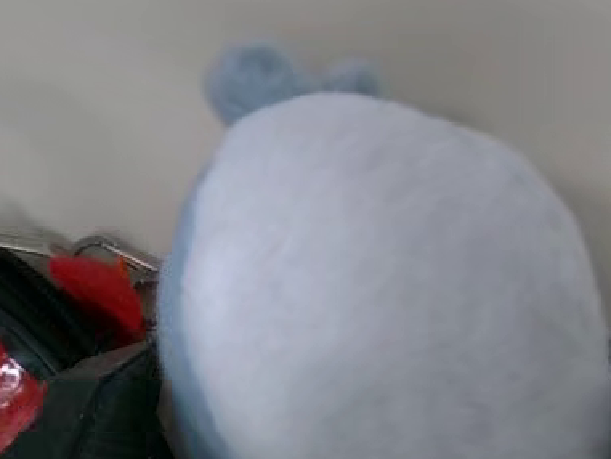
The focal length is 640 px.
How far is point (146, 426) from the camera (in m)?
0.092
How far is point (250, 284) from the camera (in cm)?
7.8
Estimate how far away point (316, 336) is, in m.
0.074
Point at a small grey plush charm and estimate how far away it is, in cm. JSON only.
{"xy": [387, 347], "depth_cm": 7.3}
